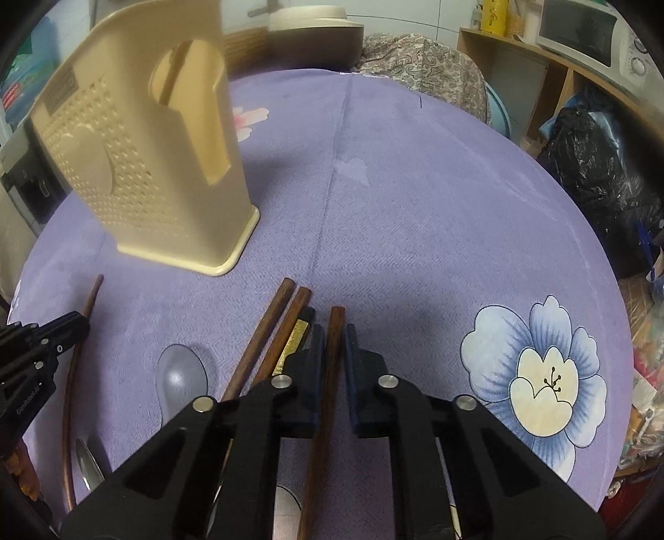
- farther one between the grey plastic spoon at x=182, y=378 and the spot at pixel x=310, y=116: the spot at pixel x=310, y=116
- the dark wooden chopstick at x=334, y=327 distance from the spot at pixel x=310, y=116: 10 in
- dist the grey plastic spoon at x=182, y=378 to the spot at pixel x=378, y=59: 29 in
- the dark wooden chopstick at x=334, y=327 z-depth: 5 in
- camera depth of the spot at pixel x=340, y=241: 6 in
- proximity winner the spot at pixel x=350, y=357 vs the spot at pixel x=378, y=59: the spot at pixel x=350, y=357
- closer to camera (the spot at pixel x=292, y=311 vs the spot at pixel x=252, y=65): the spot at pixel x=292, y=311
